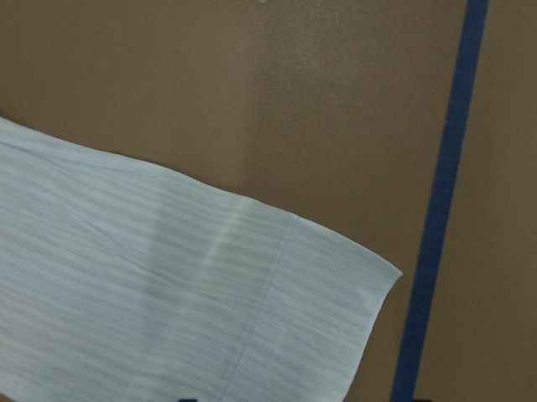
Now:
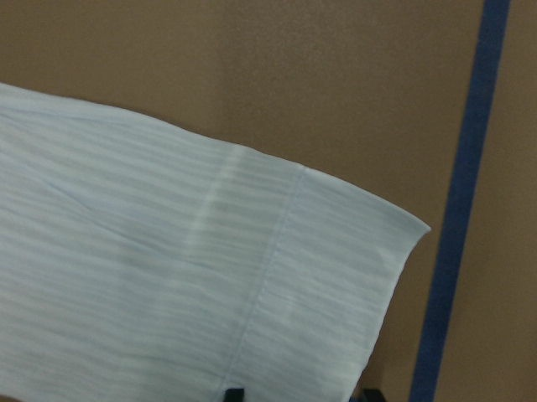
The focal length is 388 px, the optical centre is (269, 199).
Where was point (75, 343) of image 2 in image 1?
[93, 360]
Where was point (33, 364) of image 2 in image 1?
[56, 377]
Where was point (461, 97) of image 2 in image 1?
[430, 165]
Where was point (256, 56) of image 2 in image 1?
[263, 125]
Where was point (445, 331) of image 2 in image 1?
[416, 366]
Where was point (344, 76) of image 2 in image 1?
[334, 144]
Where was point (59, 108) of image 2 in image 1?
[100, 160]
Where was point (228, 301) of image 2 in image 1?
[229, 330]
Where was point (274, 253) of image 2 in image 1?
[270, 289]
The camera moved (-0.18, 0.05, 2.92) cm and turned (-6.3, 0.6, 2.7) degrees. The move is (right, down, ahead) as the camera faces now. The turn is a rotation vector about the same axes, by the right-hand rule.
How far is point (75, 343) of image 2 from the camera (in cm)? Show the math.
Match in image 1: (93, 360)
Lens distortion: small
Without the rotation = (93, 360) rotated by (6.3, -0.6, -2.7) degrees = (102, 320)
Disparity in x = 102 - 75 = 27 px
Pixels from centre = 102 - 269 = -167 px
Depth = (focal length * move right - pixels from centre * move ahead) / disparity = (388 * (-0.18) - (-167) * 2.92) / 27 = (-69.84 - (-487.64)) / 27 = 417.8 / 27 = 15.5 cm
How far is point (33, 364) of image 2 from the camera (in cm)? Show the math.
Match in image 1: (56, 377)
Lens distortion: small
Without the rotation = (56, 377) rotated by (6.3, -0.6, -2.7) degrees = (68, 338)
Disparity in x = 68 - 33 = 35 px
Pixels from centre = 68 - 269 = -201 px
Depth = (focal length * move right - pixels from centre * move ahead) / disparity = (388 * (-0.18) - (-201) * 2.92) / 35 = (-69.84 - (-586.92)) / 35 = 517.08 / 35 = 14.8 cm
